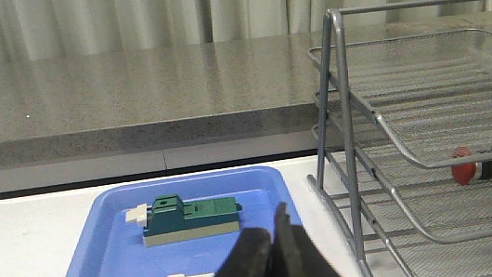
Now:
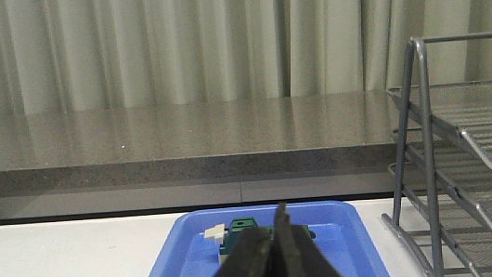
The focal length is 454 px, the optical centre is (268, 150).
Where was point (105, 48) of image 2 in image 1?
out of view
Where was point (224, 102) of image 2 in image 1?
[141, 51]
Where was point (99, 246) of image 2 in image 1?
[12, 233]
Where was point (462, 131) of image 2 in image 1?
[378, 116]
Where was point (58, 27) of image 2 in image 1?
out of view
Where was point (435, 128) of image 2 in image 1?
[353, 104]
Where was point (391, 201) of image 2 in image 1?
[315, 161]
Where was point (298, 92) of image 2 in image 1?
[221, 36]
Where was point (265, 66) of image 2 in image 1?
[184, 9]
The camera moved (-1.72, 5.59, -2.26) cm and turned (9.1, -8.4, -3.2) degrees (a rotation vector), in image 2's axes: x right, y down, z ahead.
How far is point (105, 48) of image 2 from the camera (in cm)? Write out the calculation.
Match in image 1: out of view, so can't triangulate
Estimated depth ≈ 129.6 cm
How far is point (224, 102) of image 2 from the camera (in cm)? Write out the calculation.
Match in image 1: (141, 51)
Lens distortion: small
With the camera's turn undone = (141, 51) rotated by (-9.1, 8.4, 3.2) degrees = (216, 122)
Shift in y = 122 − 102 = 20 px
Pixels from centre = 122 − 150 = -28 px
Depth = (focal length × move down − pixels from centre × move ahead) ÷ shift = (454 × 5.59 − (-28) × (-2.26)) ÷ 20 = (2537.86 − 63.28) ÷ 20 = 2474.58 ÷ 20 = 123.7 cm
